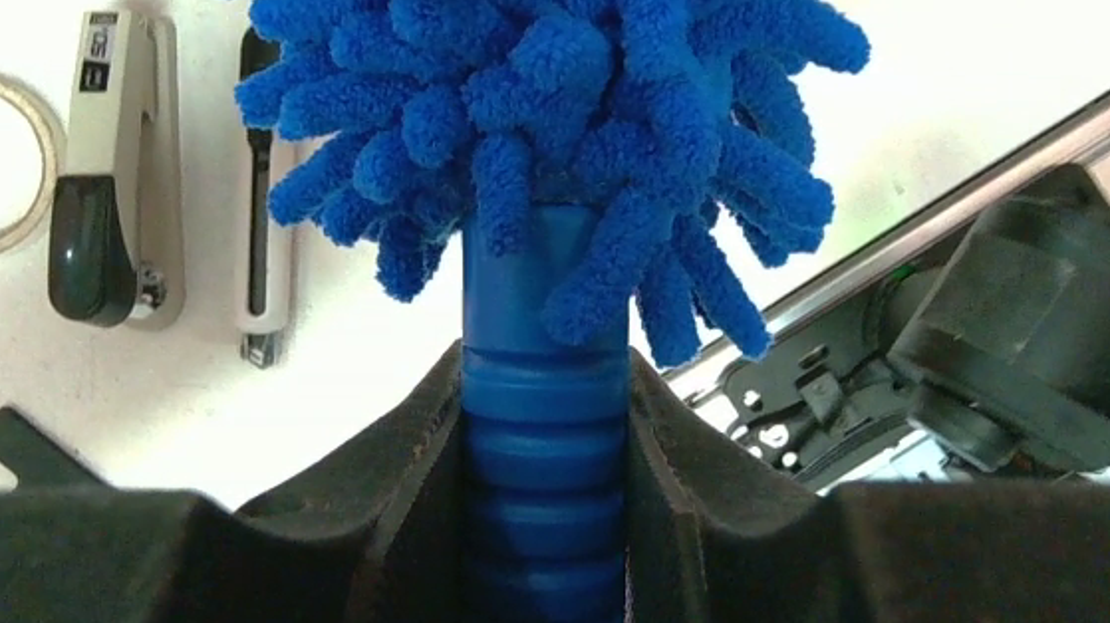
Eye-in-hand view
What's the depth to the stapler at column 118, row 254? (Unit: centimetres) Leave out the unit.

34.4

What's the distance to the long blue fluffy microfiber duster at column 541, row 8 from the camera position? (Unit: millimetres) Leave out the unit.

98

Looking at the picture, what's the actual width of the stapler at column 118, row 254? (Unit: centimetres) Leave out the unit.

5.2

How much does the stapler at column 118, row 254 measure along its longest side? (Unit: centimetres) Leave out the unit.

14.5

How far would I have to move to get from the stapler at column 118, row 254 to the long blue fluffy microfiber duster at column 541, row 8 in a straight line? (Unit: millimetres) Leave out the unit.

313

